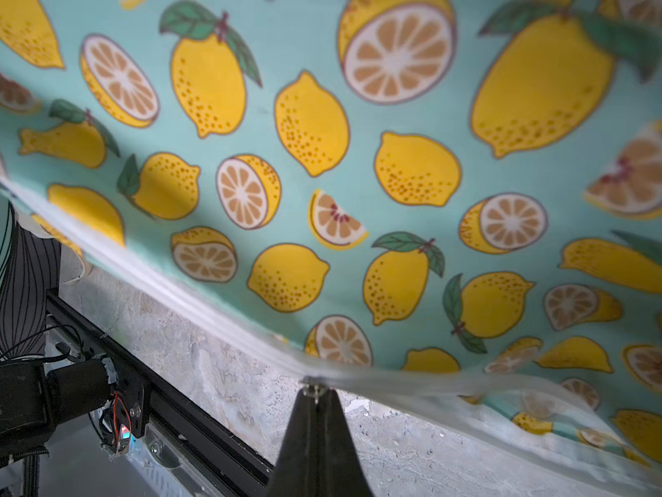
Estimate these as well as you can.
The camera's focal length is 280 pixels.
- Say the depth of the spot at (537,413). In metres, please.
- Estimated at 0.157 metres.
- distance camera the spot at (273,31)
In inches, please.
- I'd estimate 3.0 inches.
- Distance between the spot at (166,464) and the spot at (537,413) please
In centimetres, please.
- My estimate is 37.5 centimetres.
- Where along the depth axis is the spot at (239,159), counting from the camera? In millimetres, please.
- 92 millimetres.
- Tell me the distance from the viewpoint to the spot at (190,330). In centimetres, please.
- That's 29.6 centimetres.
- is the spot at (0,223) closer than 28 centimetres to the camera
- No.
